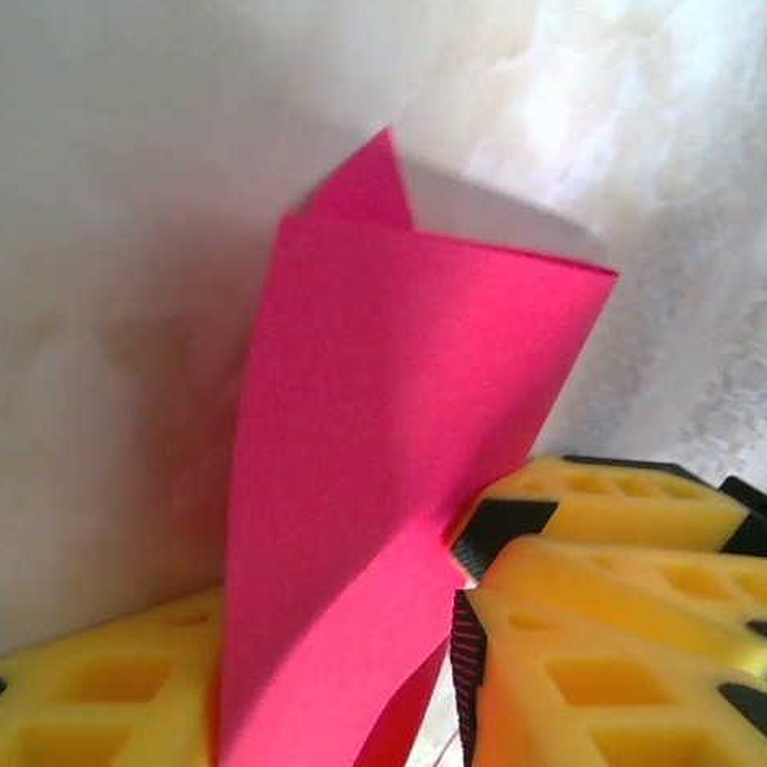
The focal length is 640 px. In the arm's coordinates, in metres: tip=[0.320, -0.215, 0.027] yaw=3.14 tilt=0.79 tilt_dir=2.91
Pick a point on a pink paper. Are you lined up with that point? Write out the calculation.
Pink paper: pixel (415, 354)
Going straight down, the gripper lands at: (353, 609)
Gap right in the picture: about 0.012 m
Gap up in the picture: about 0.040 m
Picture right, in the arm's axes = (cos(yaw), sin(yaw)) = (cos(3.14), sin(3.14)) = (-1.000, 0.002)
Picture up, in the arm's axes = (-sin(yaw), cos(yaw)) = (-0.002, -1.000)
Move = gap right * picture right + gap up * picture up = 0.012 * (-1.000, 0.002) + 0.040 * (-0.002, -1.000) = (-0.012, -0.040) m
Target = tip + move = (0.320, -0.215) + (-0.012, -0.040) = (0.308, -0.255) m
Length of the move = sqrt((-0.012)^2 + (-0.040)^2) = 0.042 m
Lined up (within 0.02 m)? 0.042 >= 0.02, so no
